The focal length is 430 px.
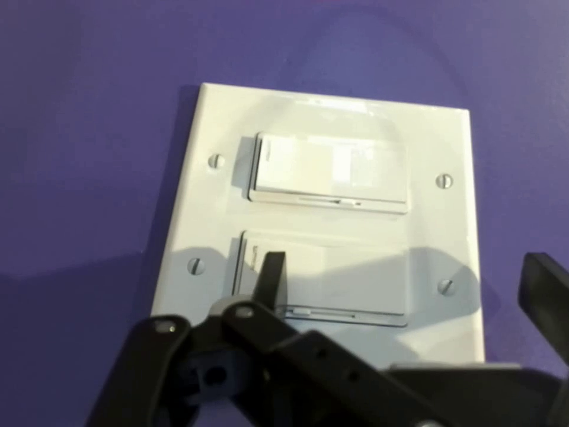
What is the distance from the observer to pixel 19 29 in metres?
0.223

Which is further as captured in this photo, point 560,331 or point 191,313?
point 191,313

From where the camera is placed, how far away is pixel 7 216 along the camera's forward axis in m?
0.183

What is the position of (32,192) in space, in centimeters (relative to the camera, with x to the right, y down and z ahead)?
(-10.1, -0.9, 18.7)

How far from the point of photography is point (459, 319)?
0.520 feet

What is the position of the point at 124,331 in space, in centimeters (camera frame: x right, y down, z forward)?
(-5.9, 4.4, 16.6)

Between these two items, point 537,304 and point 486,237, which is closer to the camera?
point 537,304

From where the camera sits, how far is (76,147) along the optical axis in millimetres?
196

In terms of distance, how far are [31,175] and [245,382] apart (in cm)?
13.3

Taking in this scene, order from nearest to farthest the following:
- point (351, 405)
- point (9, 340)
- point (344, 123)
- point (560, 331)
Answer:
1. point (351, 405)
2. point (560, 331)
3. point (9, 340)
4. point (344, 123)

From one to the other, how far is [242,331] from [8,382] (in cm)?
10.3

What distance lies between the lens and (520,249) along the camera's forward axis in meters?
0.175

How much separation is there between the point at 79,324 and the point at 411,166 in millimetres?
144

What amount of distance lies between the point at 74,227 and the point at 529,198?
191 millimetres

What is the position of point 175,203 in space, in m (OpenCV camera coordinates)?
(-0.044, -0.004, 0.183)

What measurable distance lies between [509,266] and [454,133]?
0.063 meters

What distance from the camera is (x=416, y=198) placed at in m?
0.178

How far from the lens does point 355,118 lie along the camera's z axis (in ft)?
0.638

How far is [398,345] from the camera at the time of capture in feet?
0.511

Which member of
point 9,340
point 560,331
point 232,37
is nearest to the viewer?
point 560,331

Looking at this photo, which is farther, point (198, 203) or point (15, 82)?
point (15, 82)

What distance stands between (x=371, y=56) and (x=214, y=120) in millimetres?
85

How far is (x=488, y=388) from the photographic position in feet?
0.280
